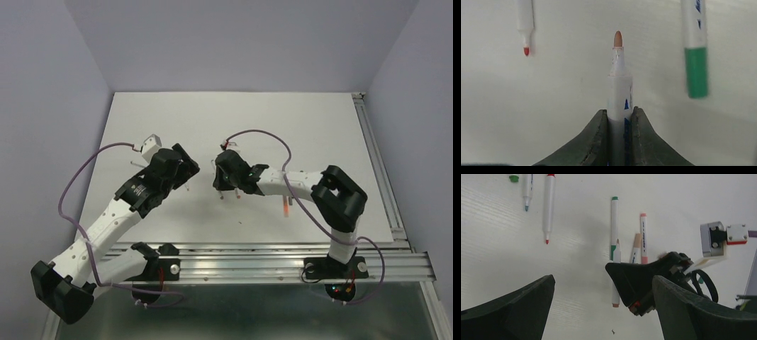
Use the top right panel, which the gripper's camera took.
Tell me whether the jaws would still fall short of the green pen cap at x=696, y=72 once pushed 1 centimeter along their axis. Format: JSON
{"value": true}
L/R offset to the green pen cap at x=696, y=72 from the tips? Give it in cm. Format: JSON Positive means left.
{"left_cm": -4.4}
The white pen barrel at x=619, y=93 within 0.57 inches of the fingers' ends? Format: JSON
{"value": false}
